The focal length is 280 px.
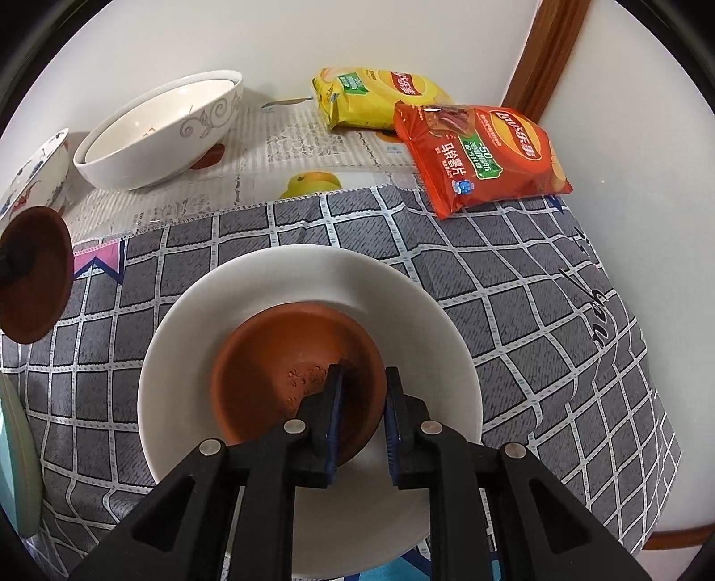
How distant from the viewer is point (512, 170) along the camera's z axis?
190mm

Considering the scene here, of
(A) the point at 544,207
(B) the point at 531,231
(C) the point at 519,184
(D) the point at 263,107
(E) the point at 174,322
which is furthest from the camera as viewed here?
(D) the point at 263,107

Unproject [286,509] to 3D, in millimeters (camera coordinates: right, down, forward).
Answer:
(-17, 46, 48)

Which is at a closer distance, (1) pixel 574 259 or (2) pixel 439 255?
(2) pixel 439 255

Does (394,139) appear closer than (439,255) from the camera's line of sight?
No

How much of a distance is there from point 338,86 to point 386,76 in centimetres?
7.7

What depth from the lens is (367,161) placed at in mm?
232

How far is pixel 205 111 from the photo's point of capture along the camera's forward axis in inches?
5.88

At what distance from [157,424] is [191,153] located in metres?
0.215

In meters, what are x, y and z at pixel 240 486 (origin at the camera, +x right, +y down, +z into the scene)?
(-0.036, 0.054, 0.063)

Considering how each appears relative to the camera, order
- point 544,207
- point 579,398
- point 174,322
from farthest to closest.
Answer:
point 544,207
point 579,398
point 174,322

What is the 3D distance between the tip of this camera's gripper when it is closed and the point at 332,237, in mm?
98

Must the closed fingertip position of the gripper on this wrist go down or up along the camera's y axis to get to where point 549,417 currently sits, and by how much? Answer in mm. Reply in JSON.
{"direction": "down", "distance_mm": 37}

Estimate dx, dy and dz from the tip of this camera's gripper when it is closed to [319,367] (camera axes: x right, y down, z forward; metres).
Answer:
(-0.021, -0.008, -0.008)

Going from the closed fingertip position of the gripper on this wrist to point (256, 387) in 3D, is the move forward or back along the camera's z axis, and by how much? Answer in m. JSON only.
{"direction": "back", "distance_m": 0.020}

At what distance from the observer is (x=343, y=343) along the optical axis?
116 mm

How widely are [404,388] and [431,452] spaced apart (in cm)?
4.1

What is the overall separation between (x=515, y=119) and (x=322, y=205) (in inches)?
8.65

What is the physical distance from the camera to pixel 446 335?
101 millimetres

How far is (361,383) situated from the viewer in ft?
0.356

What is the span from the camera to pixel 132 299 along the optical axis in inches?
5.52

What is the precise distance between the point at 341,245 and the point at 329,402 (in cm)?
11.3

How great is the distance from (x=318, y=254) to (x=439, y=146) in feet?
0.482

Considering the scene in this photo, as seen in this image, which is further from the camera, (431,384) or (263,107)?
(263,107)

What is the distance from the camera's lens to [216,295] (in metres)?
0.096

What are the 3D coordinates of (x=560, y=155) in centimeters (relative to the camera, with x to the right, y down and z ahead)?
(33.9, -25.7, 33.1)

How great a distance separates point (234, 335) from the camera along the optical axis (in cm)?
10.4
